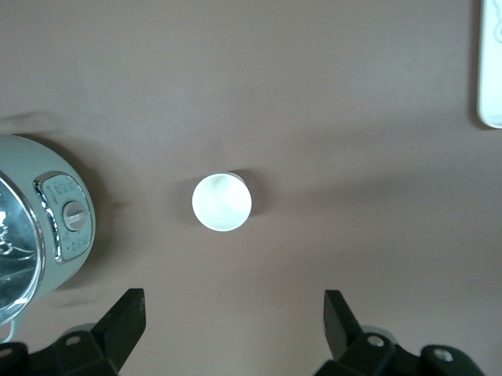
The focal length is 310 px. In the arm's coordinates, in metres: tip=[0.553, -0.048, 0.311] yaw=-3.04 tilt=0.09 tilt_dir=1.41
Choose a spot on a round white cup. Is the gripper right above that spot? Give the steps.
Round white cup: at (222, 196)
Going straight down, the gripper lands at: (251, 195)
Offset right in the picture ≈ -0.045 m
Offset up in the picture ≈ 0.001 m
Picture right, in the arm's axes = (cos(yaw), sin(yaw)) = (cos(-3.04), sin(-3.04)) = (-0.995, -0.101)
Picture up, in the arm's axes = (-sin(yaw), cos(yaw)) = (0.101, -0.995)
Move = offset right × picture right + offset up × picture up = -0.045 × (-0.995, -0.101) + 0.001 × (0.101, -0.995) = (0.045, 0.004) m
Goal = tip + move = (0.553, -0.048) + (0.045, 0.004) = (0.598, -0.044) m
Length of the move = √(0.045² + 0.004²) = 0.045 m
Lined up (within 0.02 m)? 0.045 ≥ 0.02, so no
